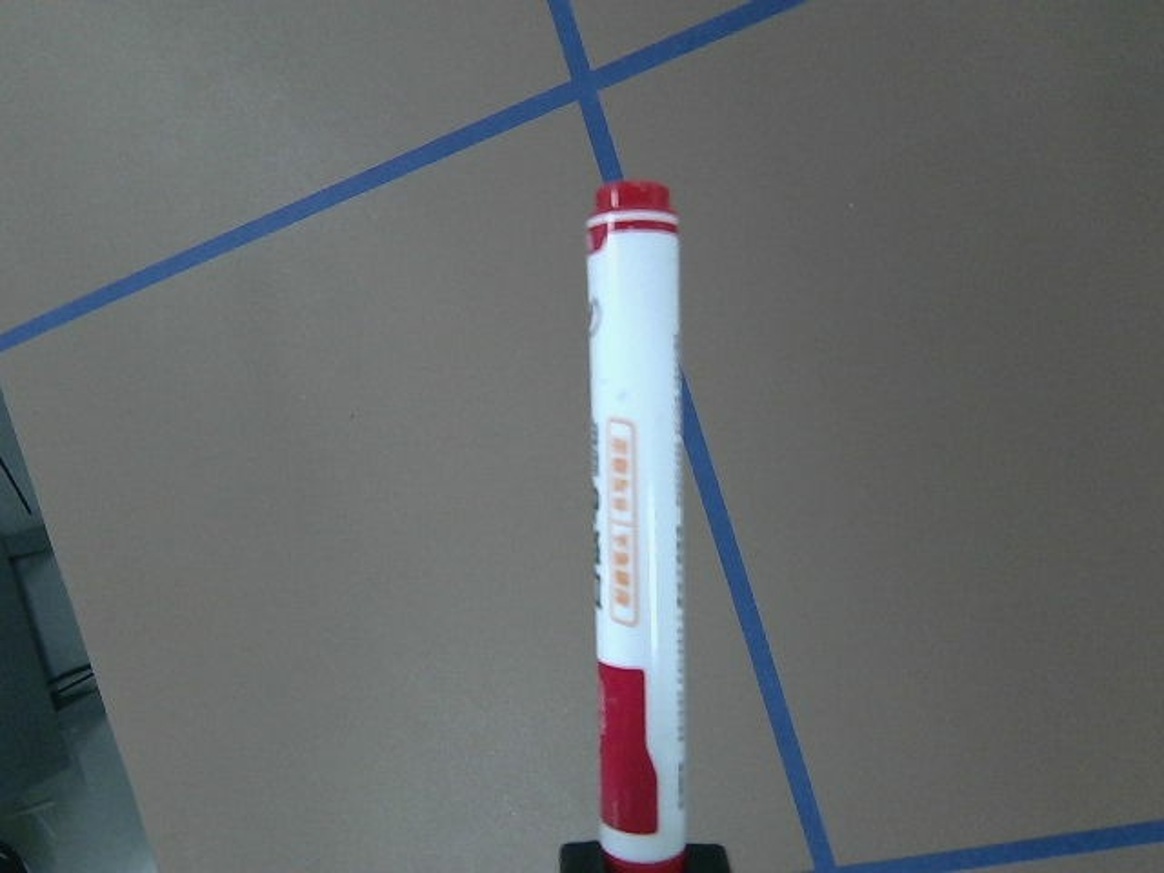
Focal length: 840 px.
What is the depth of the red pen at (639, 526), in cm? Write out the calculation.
Real size: about 1.3 cm
Edge pixels: (598, 527), (681, 525)
Size in the image = sqrt((681 - 598)^2 + (527 - 525)^2) = 83 px
Depth = focal length * real size / size in the image = 840 * 1.3 / 83 = 13.2 cm
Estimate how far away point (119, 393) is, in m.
0.49
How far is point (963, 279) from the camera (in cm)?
36.9
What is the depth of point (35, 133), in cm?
48.6
